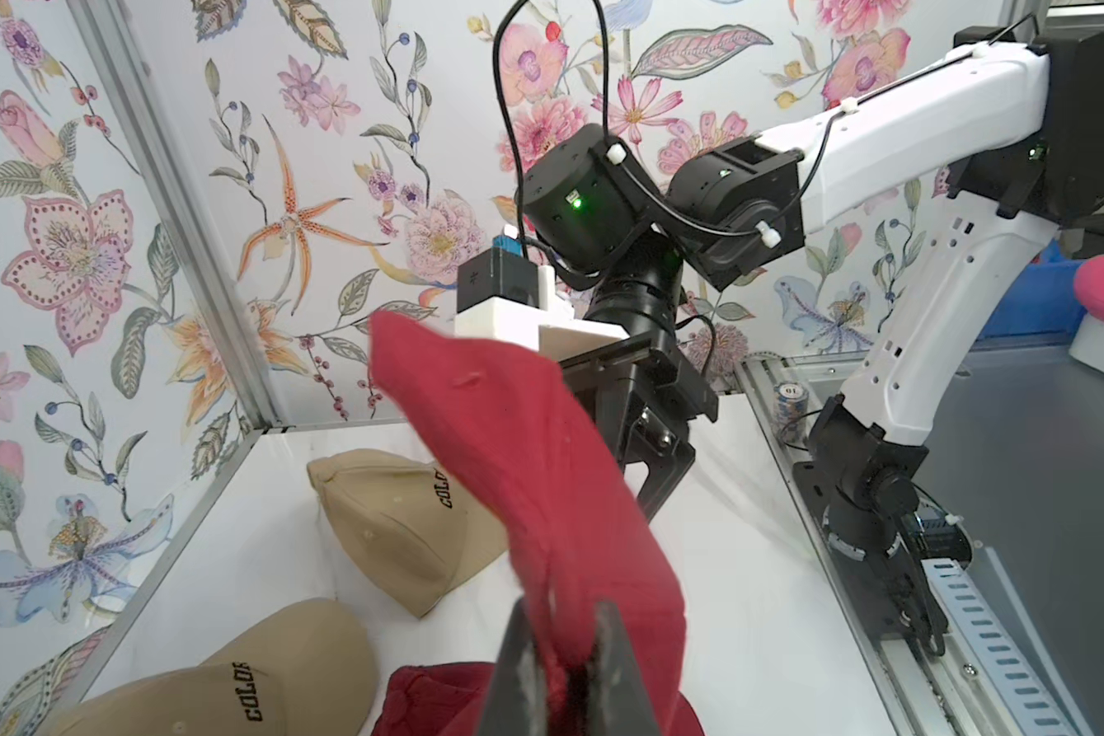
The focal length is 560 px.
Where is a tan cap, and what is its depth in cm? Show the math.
Position in the image: (421, 535)
Edges: (351, 451), (462, 582)
Size in the image = √((462 - 351)² + (582 - 451)²) = 172 px
True size ≈ 17.3 cm
Distance from the camera = focal length · true size / size in the image = 560 · 17.3 / 172 = 56.3 cm
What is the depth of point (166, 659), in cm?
53.4
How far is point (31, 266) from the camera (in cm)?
55.4
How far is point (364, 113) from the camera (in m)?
0.69
